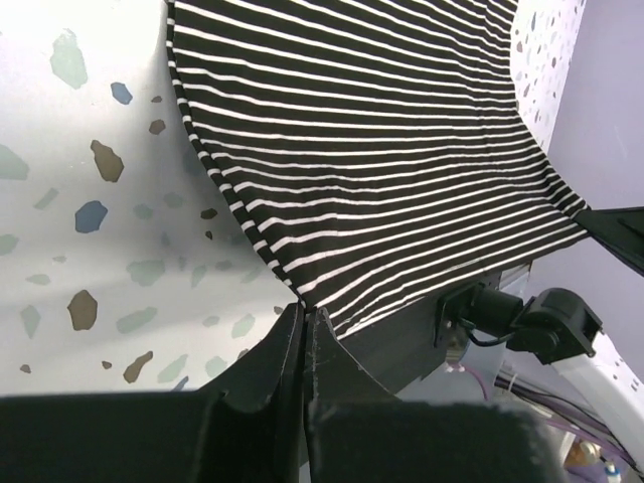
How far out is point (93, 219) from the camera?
17.6cm

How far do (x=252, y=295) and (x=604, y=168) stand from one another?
0.681m

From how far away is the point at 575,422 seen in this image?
0.744m

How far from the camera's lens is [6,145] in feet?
0.483

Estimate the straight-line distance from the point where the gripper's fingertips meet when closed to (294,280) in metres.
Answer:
0.067

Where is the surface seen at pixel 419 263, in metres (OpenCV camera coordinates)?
(0.067, 0.014, 0.293)

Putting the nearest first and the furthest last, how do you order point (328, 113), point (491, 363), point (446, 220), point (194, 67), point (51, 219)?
point (51, 219) → point (194, 67) → point (328, 113) → point (446, 220) → point (491, 363)

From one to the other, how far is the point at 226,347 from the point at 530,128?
54.3cm

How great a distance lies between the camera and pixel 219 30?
0.639 feet

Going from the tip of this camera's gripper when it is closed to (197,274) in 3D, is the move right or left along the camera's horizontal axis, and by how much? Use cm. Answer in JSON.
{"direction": "left", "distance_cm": 6.7}

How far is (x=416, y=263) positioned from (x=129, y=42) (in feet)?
0.719

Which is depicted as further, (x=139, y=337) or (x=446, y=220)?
(x=446, y=220)

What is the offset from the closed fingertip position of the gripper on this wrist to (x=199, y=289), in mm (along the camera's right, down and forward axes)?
(-67, 2, 81)

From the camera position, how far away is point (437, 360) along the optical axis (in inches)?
20.99

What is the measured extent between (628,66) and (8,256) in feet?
2.679

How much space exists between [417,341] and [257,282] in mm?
275

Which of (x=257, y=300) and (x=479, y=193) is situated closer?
(x=257, y=300)

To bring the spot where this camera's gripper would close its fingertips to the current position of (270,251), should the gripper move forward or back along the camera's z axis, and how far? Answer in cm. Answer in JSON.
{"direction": "forward", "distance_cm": 6.0}

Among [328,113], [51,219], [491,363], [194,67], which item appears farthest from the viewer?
[491,363]

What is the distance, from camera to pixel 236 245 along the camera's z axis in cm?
24.0

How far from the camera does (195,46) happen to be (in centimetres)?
18.8

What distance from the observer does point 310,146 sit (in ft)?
0.820

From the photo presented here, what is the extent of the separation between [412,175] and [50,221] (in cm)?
24.0

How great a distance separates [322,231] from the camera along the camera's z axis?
0.240 m

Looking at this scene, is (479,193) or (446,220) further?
(479,193)

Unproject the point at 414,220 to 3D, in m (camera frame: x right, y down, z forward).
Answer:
(0.066, -0.018, 0.301)

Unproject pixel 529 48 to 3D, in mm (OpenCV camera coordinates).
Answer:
(254, -248, 490)
